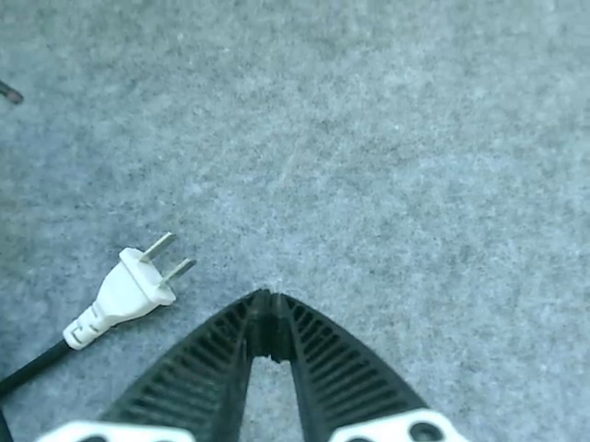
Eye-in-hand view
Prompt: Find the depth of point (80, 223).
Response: 16.0 centimetres

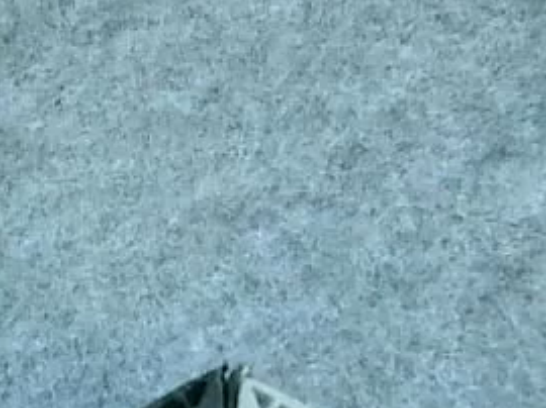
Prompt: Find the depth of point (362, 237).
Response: 17.4 centimetres

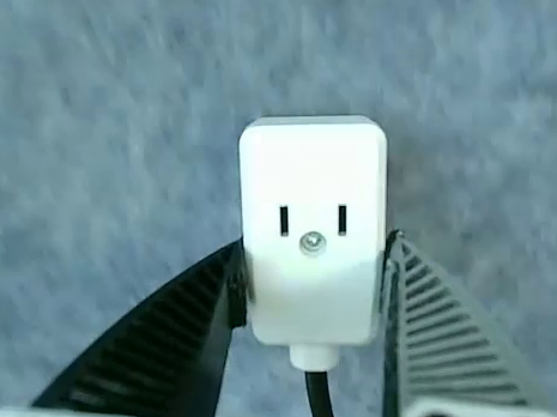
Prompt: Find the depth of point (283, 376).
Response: 17.5 centimetres

